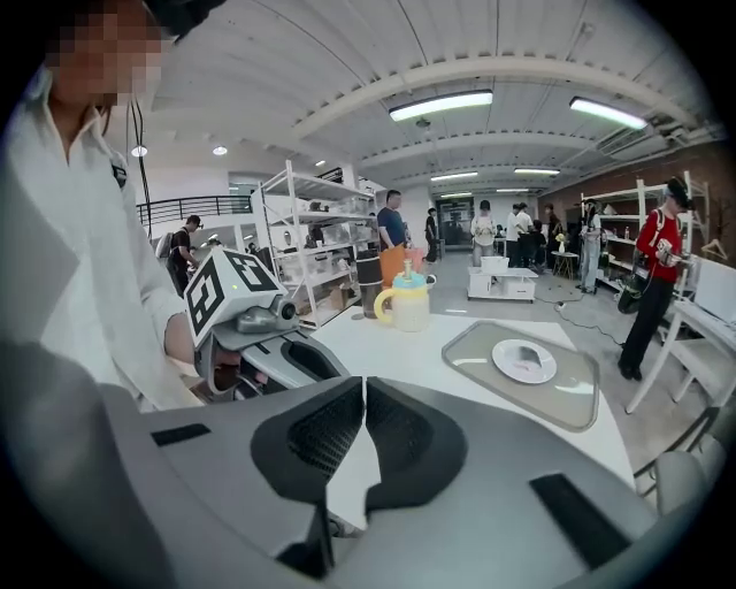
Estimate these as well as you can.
Question: Where along the depth axis is the white plate located at 506,366, counting from the camera?
Answer: 28.9 centimeters

Question: closer one? pixel 528,292 / the white table located at 401,358
Answer: The white table located at 401,358

Question: distance the white plate located at 506,366 and pixel 414,366
Answer: 20.3 centimeters

Question: depth of the yellow cup located at 409,301
Answer: 49.0 centimeters

